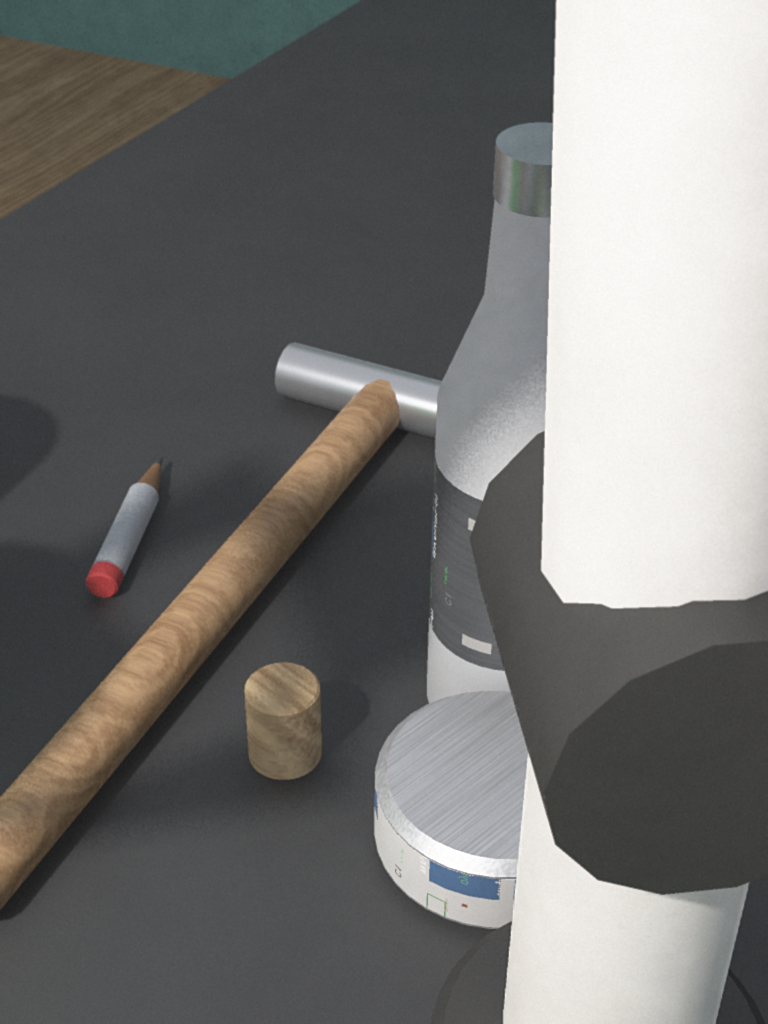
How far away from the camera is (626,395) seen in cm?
28.0

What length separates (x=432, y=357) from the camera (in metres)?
0.801

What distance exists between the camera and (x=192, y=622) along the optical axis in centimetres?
60.3

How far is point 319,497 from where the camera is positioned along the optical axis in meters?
0.674

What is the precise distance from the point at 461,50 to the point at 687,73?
0.930 metres

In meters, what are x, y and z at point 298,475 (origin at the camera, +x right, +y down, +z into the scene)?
(-0.037, -0.016, 0.677)

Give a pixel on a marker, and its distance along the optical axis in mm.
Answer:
(125, 534), 663 mm

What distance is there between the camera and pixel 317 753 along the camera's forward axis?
0.573 meters

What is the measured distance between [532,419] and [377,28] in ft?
2.450

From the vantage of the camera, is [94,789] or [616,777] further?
[94,789]

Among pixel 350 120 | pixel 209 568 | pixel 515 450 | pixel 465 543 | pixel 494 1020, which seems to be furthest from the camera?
pixel 350 120

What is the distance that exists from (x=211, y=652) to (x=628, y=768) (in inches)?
13.15

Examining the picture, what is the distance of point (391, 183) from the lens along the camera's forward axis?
958 millimetres

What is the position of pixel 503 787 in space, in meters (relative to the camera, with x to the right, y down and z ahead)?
(0.040, 0.093, 0.523)

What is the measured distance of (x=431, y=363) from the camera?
0.796 metres

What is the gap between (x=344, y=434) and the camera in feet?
2.302

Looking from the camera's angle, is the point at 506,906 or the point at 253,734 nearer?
the point at 506,906

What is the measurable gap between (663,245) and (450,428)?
10.04 inches
